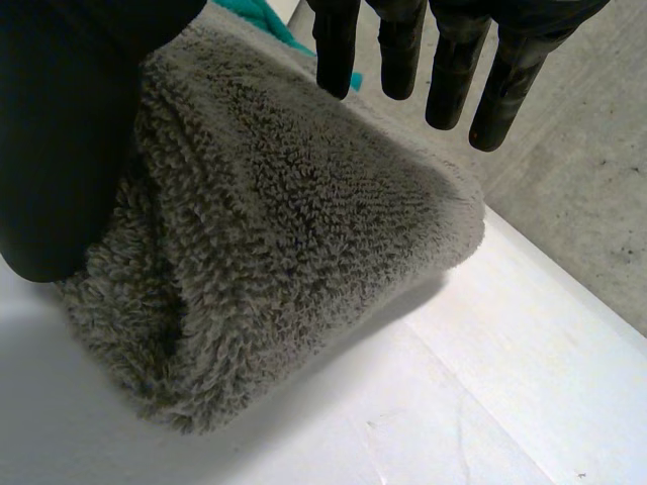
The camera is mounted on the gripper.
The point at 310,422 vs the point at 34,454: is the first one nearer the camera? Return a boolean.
False

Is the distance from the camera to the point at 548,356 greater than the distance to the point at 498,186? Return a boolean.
False

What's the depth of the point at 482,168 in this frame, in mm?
677

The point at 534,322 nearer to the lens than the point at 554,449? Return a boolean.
False

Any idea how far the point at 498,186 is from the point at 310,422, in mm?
647

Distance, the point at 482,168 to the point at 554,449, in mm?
574

